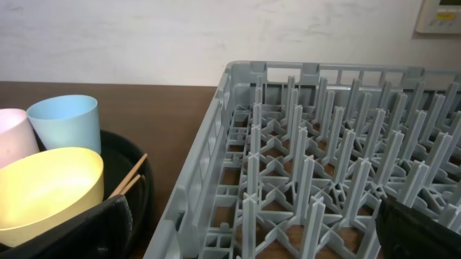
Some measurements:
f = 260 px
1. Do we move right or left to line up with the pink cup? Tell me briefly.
Looks like left.
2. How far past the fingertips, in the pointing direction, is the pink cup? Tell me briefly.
Roughly 0.186 meters ahead of the tips.
